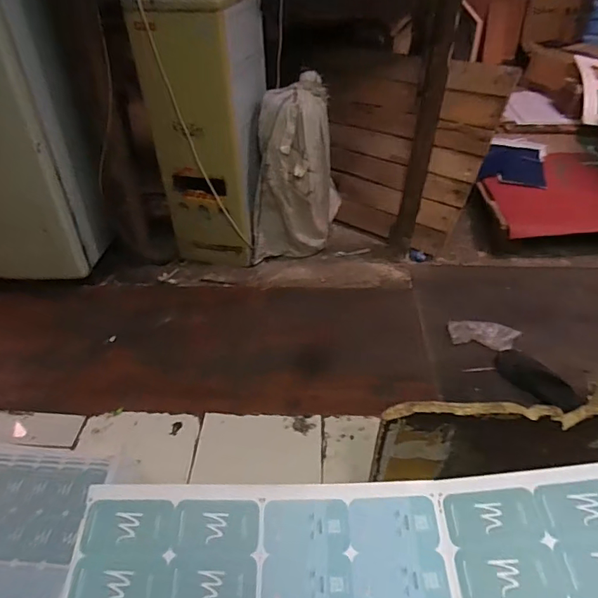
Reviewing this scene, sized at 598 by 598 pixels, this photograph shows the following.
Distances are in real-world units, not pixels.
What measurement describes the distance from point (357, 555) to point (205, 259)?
1.31 m

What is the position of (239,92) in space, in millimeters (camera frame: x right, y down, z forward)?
(-172, -598, 1324)

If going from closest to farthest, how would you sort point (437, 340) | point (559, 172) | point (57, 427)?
point (57, 427) < point (437, 340) < point (559, 172)

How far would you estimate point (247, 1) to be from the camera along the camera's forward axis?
1.24 metres

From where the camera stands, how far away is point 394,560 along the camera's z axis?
49.1 centimetres

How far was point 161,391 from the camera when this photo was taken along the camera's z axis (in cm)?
126.5

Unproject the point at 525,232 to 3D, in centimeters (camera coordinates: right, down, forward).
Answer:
(84.5, -25.0, 171.7)

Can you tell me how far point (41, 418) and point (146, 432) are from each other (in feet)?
0.97

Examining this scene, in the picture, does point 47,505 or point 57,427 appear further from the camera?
point 57,427

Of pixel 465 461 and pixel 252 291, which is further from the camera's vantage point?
pixel 252 291

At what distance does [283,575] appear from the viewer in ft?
1.61

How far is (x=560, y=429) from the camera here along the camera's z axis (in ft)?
2.23

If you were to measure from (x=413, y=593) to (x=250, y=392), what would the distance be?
0.83 metres

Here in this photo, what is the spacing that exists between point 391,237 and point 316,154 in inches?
16.55

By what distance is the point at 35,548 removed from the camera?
2.948ft

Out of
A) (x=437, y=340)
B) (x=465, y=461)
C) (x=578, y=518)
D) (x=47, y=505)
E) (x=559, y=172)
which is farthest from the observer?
(x=559, y=172)

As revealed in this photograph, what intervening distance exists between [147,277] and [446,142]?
114.5cm

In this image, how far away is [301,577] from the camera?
490 mm

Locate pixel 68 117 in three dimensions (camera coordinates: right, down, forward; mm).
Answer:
(-672, -531, 1344)

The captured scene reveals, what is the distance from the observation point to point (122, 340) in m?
1.39

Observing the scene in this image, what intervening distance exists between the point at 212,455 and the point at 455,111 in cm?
130.9

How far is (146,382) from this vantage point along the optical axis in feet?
4.22

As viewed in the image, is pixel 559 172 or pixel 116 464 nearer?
pixel 116 464
